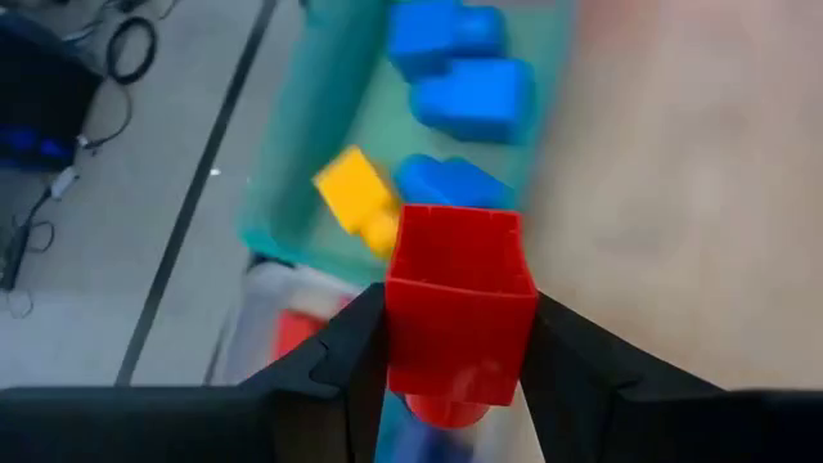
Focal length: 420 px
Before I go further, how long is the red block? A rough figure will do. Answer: 0.06m.
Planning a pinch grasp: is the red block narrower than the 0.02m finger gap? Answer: No.
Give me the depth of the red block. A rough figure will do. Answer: 0.09m.
